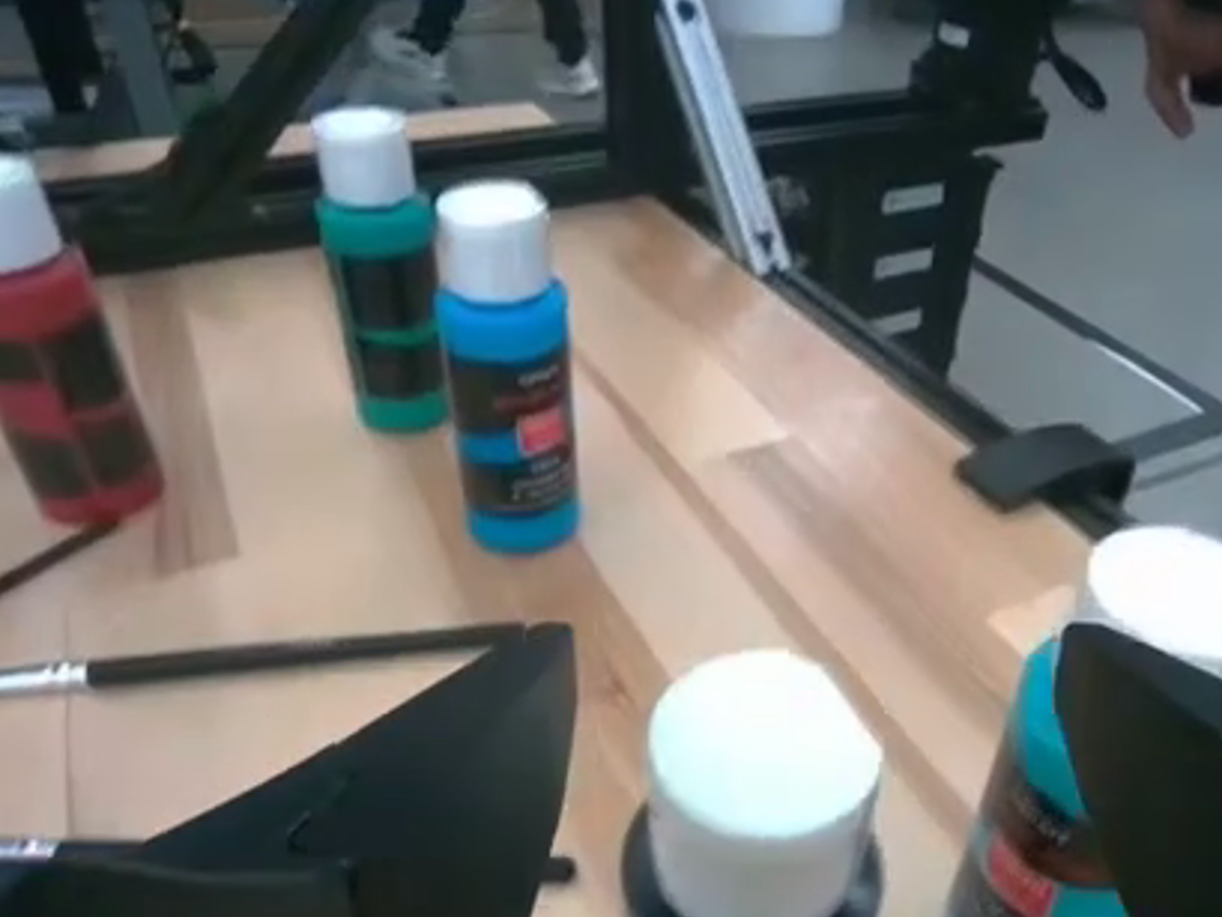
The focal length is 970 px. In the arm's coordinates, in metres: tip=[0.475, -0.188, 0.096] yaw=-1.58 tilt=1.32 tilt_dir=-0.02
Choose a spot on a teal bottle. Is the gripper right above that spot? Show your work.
Teal bottle: pixel (1029, 816)
Going straight down, the gripper lands at: (831, 712)
Gap right in the picture ≈ 0.036 m
Gap up in the picture ≈ 0.018 m (measured in the arm's xy plane; from this camera angle, the point appears below the landing spot)
Picture right, in the arm's axes = (cos(yaw), sin(yaw)) = (cos(-1.58), sin(-1.58)) = (-0.009, -1.000)
Picture up, in the arm's axes = (-sin(yaw), cos(yaw)) = (1.000, -0.009)
Move = gap right × picture right + gap up × picture up = 0.036 × (-0.009, -1.000) + 0.018 × (1.000, -0.009) = (0.018, -0.036) m
New position = tip + move = (0.475, -0.188) + (0.018, -0.036) = (0.493, -0.224) m
Distance to move = √(0.018² + (-0.036)²) = 0.040 m
Lined up (within 0.02 m)? 0.040 ≥ 0.02, so no
